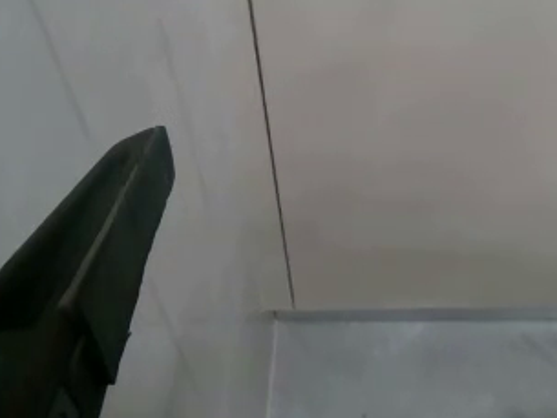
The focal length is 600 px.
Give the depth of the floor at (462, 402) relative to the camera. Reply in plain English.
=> The floor at (462, 402) has a depth from the camera of 75.3 centimeters.
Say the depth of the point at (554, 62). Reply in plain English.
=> In this image, the depth of the point at (554, 62) is roughly 44.2 centimeters.
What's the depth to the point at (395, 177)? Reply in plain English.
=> The camera is separated from the point at (395, 177) by 55.0 centimeters.
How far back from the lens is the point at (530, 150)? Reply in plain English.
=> From the lens, the point at (530, 150) is about 51.2 centimeters away.
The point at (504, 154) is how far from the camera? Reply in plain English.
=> The point at (504, 154) is at a depth of 51.9 centimeters.
